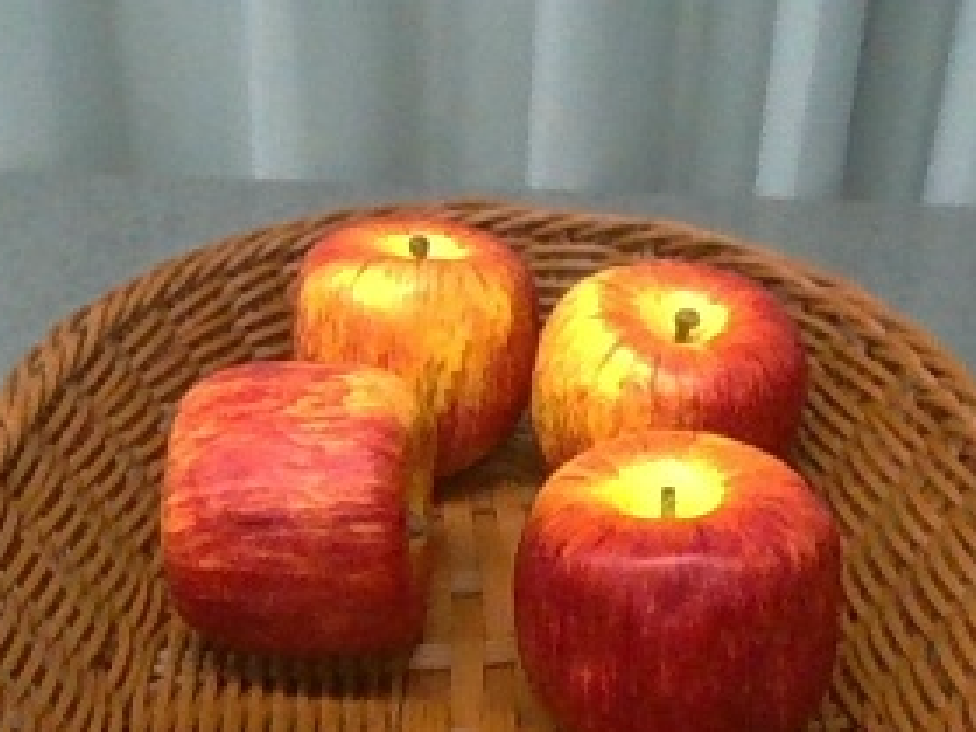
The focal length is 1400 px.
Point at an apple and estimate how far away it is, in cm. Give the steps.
Pixel: (680, 604)
Edges: (515, 605), (841, 605)
Size in pixels = 841 - 515 = 326 px
Physical size: about 6.4 cm
Distance = focal length * physical size / size in pixels = 1400 * 6.4 / 326 = 27.5 cm
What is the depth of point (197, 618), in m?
0.310
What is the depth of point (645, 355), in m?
0.336
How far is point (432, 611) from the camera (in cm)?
35.3
